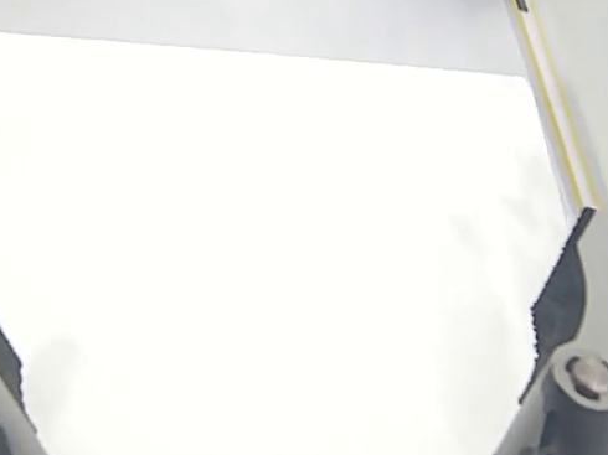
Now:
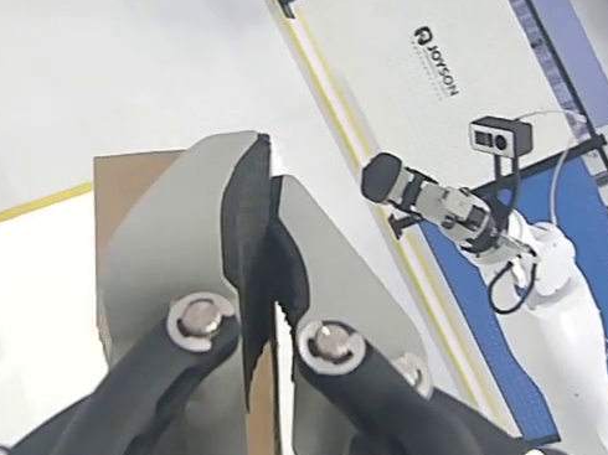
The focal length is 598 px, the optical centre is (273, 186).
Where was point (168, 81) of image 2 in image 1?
[399, 48]
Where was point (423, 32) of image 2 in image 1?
out of view
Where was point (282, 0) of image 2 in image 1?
out of view
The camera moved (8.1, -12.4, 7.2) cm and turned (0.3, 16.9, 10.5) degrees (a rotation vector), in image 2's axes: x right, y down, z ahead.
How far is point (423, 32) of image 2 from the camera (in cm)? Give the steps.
In image 1: out of view, so can't triangulate
Depth by eye: about 310.1 cm
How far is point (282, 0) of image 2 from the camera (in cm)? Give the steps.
In image 1: out of view, so can't triangulate
Depth by eye: about 331.2 cm
